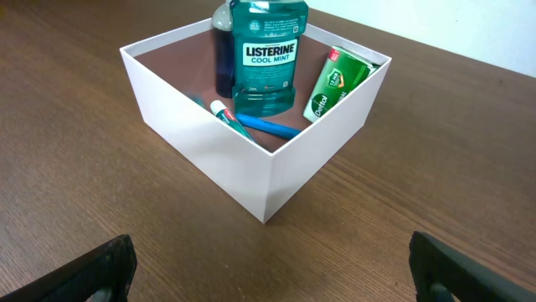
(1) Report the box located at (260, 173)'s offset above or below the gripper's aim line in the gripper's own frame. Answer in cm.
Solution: The up/down offset of the box located at (260, 173) from the tool axis, in the gripper's own frame, is 2.6 centimeters down.
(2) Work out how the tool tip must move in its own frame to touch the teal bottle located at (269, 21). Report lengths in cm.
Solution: Estimate: 0.2 centimeters to the right, 7.5 centimeters up and 20.9 centimeters forward.
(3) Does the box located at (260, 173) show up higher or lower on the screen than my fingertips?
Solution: The box located at (260, 173) is higher in the photo.
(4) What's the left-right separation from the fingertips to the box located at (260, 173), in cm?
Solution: For the box: 0.5 centimeters to the left.
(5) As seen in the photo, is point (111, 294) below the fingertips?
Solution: Yes.
